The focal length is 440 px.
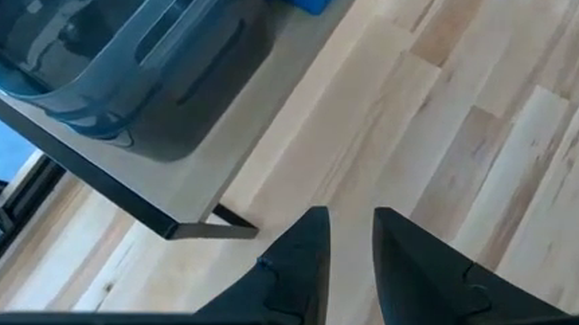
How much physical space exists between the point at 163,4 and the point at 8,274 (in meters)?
0.38

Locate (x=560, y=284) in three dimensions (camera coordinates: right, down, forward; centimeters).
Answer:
(23.8, 10.7, 36.7)

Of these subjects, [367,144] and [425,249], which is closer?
[425,249]

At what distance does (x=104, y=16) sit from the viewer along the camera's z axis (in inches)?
12.51

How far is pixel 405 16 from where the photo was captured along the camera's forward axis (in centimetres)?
45.6

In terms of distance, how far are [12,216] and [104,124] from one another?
0.31m

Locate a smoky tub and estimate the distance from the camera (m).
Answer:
(89, 15), 0.322 m

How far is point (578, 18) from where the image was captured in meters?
0.43

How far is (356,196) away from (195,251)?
0.526 ft

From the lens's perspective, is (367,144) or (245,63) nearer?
(245,63)

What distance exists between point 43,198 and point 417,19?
0.43m

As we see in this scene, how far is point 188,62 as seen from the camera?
0.21m

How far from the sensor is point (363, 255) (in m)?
0.40

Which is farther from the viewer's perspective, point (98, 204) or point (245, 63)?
point (98, 204)

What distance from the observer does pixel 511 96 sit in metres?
0.42

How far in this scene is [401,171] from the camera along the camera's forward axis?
1.351ft

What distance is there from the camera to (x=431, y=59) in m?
0.44

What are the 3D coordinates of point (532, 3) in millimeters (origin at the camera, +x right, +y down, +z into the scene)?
(259, -170, 441)
